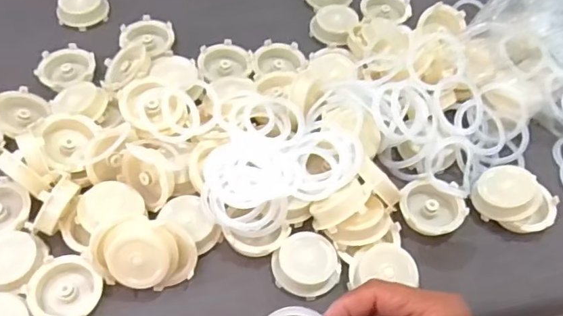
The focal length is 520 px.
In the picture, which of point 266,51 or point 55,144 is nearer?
point 55,144

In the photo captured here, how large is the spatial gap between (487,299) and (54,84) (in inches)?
18.43

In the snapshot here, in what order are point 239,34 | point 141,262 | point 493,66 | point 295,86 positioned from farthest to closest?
1. point 239,34
2. point 493,66
3. point 295,86
4. point 141,262

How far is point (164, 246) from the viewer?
0.399 m

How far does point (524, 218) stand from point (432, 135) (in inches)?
4.39

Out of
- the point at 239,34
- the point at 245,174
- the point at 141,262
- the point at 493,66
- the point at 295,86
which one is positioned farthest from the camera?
the point at 239,34

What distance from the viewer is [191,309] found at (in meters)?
0.411

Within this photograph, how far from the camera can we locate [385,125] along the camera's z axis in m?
0.483

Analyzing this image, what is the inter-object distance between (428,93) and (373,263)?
0.180m

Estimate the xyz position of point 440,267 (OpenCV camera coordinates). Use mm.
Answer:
(138, 96, 448)

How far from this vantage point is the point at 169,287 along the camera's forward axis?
1.364 ft

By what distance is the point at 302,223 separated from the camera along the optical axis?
0.457 m

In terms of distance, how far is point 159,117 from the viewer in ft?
1.590

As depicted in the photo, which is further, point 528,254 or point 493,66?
point 493,66

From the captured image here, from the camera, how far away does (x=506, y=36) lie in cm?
57.1

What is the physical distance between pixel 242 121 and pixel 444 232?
0.678 ft

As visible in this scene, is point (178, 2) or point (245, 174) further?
point (178, 2)

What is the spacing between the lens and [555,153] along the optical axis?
21.16 inches

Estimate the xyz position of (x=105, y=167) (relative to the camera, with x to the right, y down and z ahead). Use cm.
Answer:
(-16.0, 0.9, 46.4)

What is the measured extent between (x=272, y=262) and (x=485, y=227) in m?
0.199

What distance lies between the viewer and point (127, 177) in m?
0.464

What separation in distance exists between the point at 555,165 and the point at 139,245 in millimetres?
412

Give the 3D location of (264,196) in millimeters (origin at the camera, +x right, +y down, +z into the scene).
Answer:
(-14, 33, 429)
